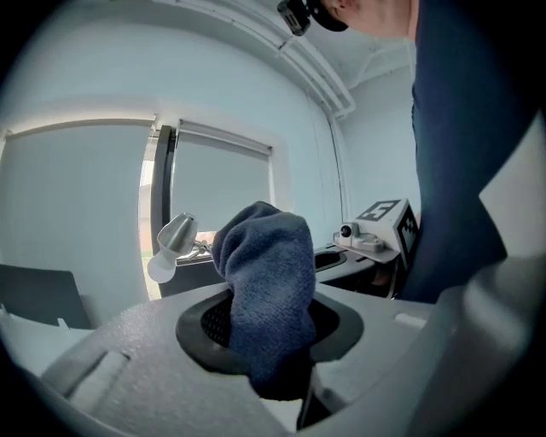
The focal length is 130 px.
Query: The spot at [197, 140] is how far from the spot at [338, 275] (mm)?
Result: 948 mm
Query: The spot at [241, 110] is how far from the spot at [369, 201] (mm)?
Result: 1846 mm
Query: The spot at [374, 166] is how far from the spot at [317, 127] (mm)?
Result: 958 mm
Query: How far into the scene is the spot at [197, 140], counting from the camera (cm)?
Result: 67.6 cm
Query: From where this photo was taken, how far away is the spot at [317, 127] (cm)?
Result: 135.4 cm
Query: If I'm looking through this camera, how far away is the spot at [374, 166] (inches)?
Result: 56.9 in
